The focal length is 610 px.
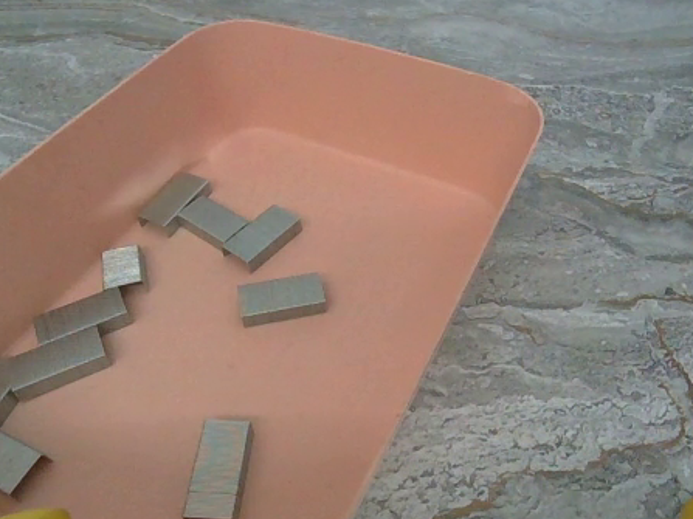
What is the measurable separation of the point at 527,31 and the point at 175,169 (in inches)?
7.58

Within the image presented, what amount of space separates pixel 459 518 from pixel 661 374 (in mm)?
77

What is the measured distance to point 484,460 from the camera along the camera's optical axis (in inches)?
6.24

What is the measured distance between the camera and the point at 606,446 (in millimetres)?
160

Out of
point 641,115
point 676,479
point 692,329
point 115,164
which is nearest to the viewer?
point 676,479

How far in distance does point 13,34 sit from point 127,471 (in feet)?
0.84

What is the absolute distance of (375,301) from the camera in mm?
196

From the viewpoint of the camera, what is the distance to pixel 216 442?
6.28 inches

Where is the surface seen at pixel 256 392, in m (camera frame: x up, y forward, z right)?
(-0.039, 0.175, -0.026)

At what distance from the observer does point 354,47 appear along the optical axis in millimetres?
218

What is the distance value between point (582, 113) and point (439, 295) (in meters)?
0.12

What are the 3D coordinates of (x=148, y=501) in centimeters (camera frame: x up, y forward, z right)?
(-6.2, 15.4, -5.1)

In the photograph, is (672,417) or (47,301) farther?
(47,301)

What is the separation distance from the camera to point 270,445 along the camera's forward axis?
16.3 cm

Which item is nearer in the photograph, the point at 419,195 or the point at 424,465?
the point at 424,465

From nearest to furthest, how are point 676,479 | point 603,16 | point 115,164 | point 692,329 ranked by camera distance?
point 676,479
point 692,329
point 115,164
point 603,16

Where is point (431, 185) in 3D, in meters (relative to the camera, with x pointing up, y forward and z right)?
(0.028, 0.233, 0.033)

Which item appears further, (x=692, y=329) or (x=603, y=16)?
(x=603, y=16)

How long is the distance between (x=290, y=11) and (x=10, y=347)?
226mm

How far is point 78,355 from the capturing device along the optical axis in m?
0.18

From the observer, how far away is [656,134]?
25.3cm

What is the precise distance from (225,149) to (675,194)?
0.18 m

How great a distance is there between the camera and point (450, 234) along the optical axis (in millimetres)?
215
